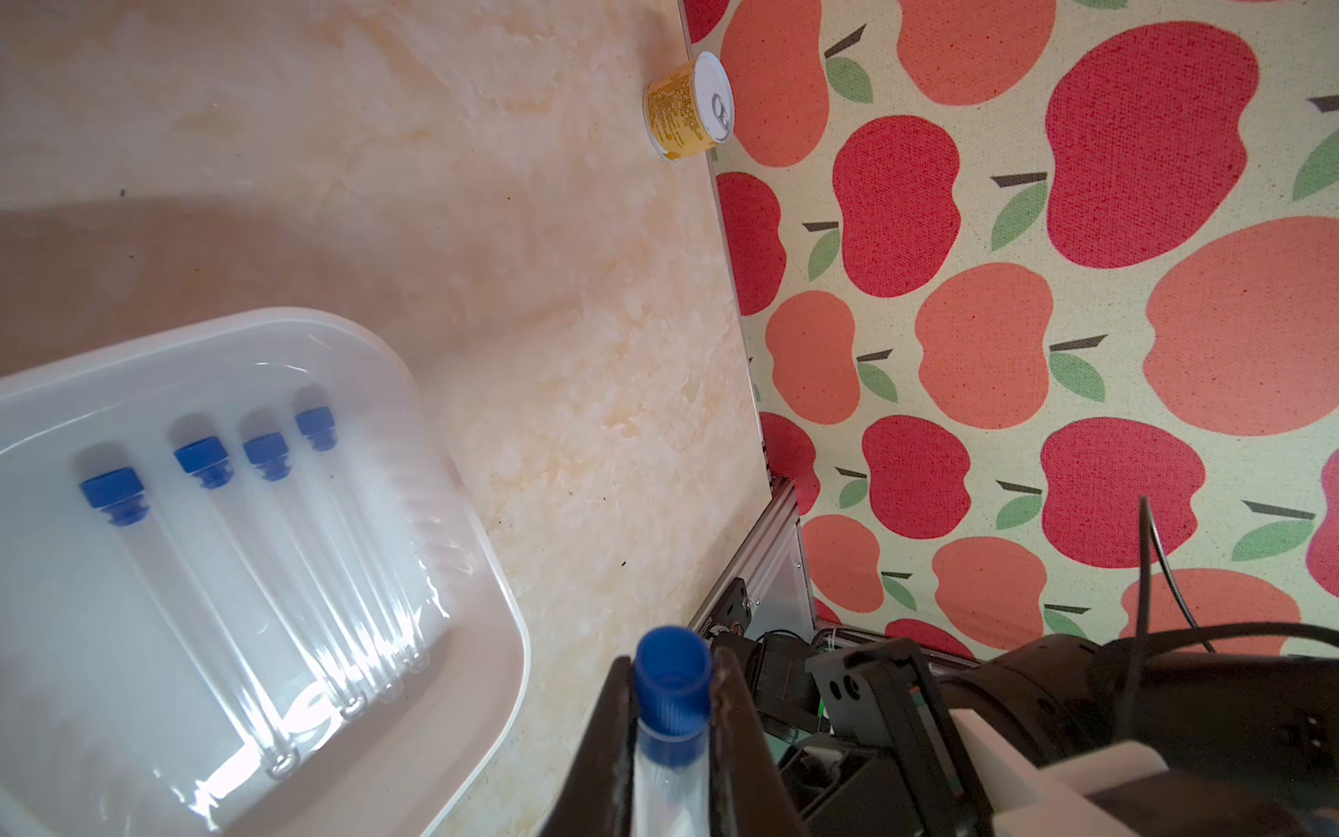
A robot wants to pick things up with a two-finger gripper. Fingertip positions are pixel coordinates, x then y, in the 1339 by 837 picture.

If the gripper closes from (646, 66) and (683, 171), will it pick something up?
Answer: No

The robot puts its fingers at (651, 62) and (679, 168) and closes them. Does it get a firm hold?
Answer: No

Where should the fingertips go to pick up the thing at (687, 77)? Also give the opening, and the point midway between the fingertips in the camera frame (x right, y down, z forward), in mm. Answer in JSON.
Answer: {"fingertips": [[675, 56], [704, 158]], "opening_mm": 90, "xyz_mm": [31, -288, 480]}

